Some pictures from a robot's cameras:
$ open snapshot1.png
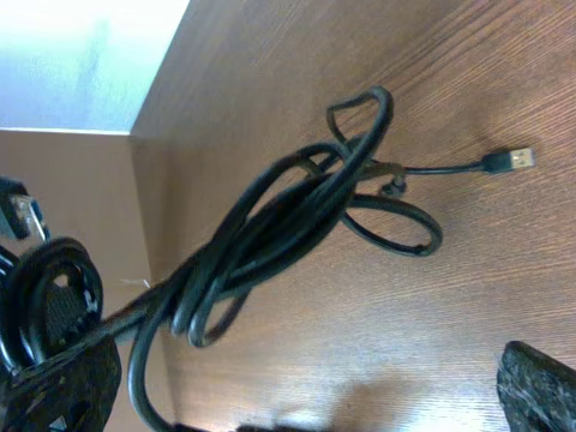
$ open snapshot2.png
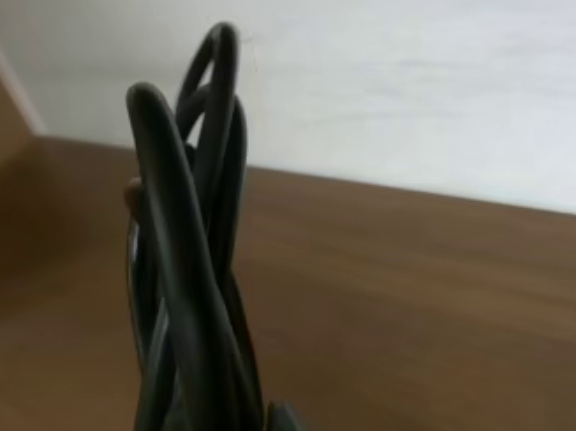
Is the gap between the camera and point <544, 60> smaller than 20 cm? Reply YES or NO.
NO
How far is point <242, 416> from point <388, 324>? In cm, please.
The actual distance between point <242, 416> and point <388, 324> is close to 43.5 cm.
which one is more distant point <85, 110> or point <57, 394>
Of point <85, 110> and point <57, 394>, the one with the larger depth is point <85, 110>.
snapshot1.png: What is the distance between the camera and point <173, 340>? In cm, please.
The estimated depth of point <173, 340> from the camera is 90.7 cm.
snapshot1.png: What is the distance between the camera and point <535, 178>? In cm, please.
Point <535, 178> lies at roughly 25.8 cm from the camera.
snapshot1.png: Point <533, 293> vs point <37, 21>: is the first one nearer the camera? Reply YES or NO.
YES
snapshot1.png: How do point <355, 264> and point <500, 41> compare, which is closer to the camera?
Looking at point <355, 264> and point <500, 41>, what sits nearer the lens is point <500, 41>.
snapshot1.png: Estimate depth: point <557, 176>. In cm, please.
From the lens, point <557, 176> is about 24.7 cm away.
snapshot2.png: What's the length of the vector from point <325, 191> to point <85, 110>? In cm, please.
The distance of point <325, 191> from point <85, 110> is about 42.3 cm.
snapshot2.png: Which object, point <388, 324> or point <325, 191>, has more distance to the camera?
Of point <388, 324> and point <325, 191>, the more distant from the viewpoint is point <325, 191>.
